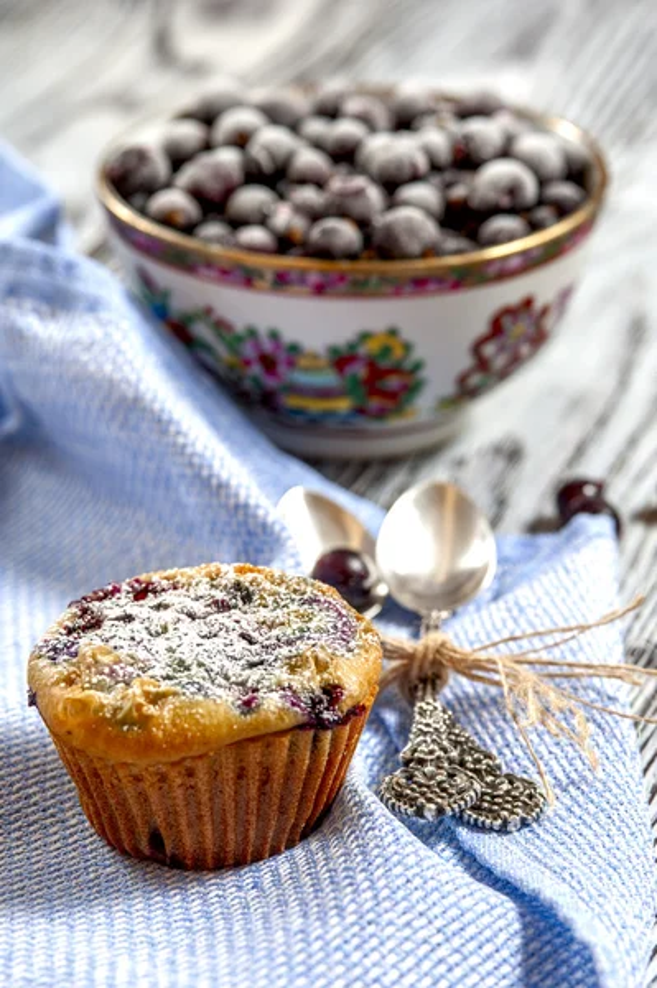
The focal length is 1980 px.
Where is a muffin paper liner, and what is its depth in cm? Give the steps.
Location: (218, 796)
Edges: (86, 815), (343, 776)
Size in pixels = √((343 - 86)² + (815 - 776)²) = 260 px
True size ≈ 5.1 cm
Distance from the camera = focal length · true size / size in pixels = 1980 · 5.1 / 260 = 38.8 cm
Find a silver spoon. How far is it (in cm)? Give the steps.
Location: (435, 587)
Edges: (428, 481), (461, 817)
Size in pixels = √((461 - 428)² + (817 - 481)²) = 338 px
True size ≈ 8.1 cm
Distance from the camera = focal length · true size / size in pixels = 1980 · 8.1 / 338 = 47.4 cm
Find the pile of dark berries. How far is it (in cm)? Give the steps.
Location: (351, 172)
Edges: (107, 168), (588, 178)
Size in pixels = √((588 - 107)² + (178 - 168)²) = 481 px
True size ≈ 13.4 cm
Distance from the camera = focal length · true size / size in pixels = 1980 · 13.4 / 481 = 55.2 cm
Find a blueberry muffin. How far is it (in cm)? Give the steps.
Location: (206, 708)
Edges: (48, 728), (374, 685)
Size in pixels = √((374 - 48)² + (728 - 685)²) = 329 px
True size ≈ 6.4 cm
Distance from the camera = focal length · true size / size in pixels = 1980 · 6.4 / 329 = 38.5 cm
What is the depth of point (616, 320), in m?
0.658
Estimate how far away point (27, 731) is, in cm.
42.7
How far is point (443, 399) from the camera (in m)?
0.557
